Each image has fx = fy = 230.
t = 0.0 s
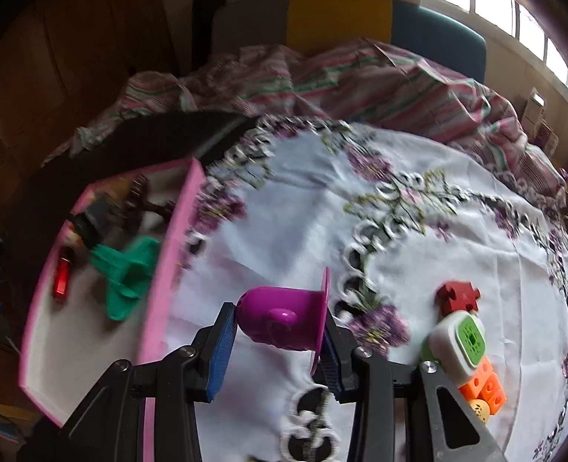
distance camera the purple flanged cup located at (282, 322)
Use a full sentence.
The range from the camera to the purple flanged cup located at (282, 322) is 3.6 inches.
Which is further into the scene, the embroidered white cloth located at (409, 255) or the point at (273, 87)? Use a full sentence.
Checking the embroidered white cloth located at (409, 255) against the point at (273, 87), the farther from the camera turns out to be the point at (273, 87).
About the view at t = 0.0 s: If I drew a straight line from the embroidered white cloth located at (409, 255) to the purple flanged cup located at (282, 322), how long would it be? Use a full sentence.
The embroidered white cloth located at (409, 255) and the purple flanged cup located at (282, 322) are 6.3 inches apart.
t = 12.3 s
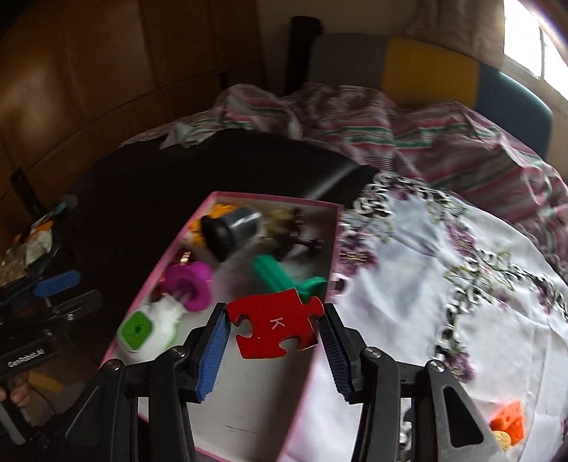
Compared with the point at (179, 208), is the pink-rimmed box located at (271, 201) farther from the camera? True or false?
False
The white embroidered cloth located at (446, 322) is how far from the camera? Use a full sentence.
In camera coordinates, the white embroidered cloth located at (446, 322) has a depth of 7.8 inches.
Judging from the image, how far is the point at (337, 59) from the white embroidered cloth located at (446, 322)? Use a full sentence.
A straight line from the point at (337, 59) to the white embroidered cloth located at (446, 322) would be 40.5 inches long.
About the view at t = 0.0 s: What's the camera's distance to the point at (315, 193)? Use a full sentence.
Seen from the camera, the point at (315, 193) lies at a depth of 9.5 inches.
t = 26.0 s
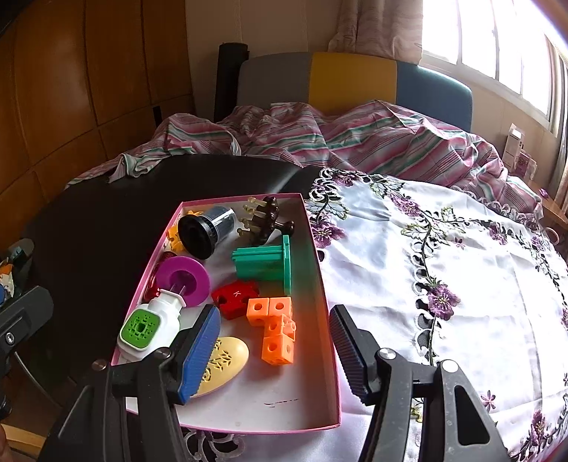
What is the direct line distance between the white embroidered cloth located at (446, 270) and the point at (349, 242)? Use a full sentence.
The straight-line distance between the white embroidered cloth located at (446, 270) and the point at (349, 242) is 6.0 inches.
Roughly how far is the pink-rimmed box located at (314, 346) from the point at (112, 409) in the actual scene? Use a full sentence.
The real-world distance between the pink-rimmed box located at (314, 346) and the point at (112, 409) is approximately 6.7 inches.
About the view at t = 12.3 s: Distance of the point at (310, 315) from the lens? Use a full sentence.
Relative to the camera, the point at (310, 315) sits at a depth of 4.1 inches.
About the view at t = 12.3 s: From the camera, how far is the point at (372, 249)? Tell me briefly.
The point at (372, 249) is at a depth of 10.8 inches.
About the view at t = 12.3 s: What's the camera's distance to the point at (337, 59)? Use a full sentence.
The point at (337, 59) appears at a camera distance of 30.3 inches.
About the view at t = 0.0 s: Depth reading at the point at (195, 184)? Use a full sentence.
The z-distance from the camera to the point at (195, 184) is 9.0 inches.
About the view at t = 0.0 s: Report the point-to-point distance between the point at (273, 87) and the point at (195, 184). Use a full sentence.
The point at (195, 184) lies at a distance from the point at (273, 87) of about 16.2 inches.
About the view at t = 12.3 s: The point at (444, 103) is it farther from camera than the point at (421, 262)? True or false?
True
